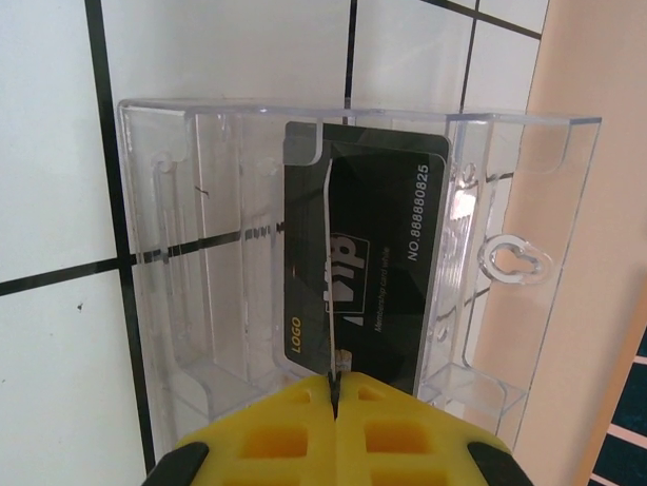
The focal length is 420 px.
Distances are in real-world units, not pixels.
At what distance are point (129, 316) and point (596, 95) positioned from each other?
1.142ft

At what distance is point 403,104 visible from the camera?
8.18 inches

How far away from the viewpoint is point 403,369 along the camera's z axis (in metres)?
0.13

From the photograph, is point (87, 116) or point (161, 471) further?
point (87, 116)

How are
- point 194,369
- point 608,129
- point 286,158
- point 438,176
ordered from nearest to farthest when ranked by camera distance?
point 438,176
point 286,158
point 194,369
point 608,129

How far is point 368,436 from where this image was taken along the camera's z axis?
0.228ft

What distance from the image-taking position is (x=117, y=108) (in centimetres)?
11.8

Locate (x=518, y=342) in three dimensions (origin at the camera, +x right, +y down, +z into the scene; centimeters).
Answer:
(18.5, 9.4, 39.0)

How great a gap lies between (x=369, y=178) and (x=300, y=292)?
0.05 metres

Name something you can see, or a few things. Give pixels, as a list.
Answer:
- thin pale card (329, 263)

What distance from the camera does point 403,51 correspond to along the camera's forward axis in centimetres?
19.6

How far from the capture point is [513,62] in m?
0.28

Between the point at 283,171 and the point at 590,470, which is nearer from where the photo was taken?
the point at 283,171

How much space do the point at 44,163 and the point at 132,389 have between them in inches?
3.22

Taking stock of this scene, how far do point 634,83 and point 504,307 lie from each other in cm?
20.4

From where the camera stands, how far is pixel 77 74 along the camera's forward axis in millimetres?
109

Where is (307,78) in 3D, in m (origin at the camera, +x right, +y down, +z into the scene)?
(-0.006, -0.064, 0.162)

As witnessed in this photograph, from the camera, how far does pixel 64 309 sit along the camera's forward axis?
0.12m
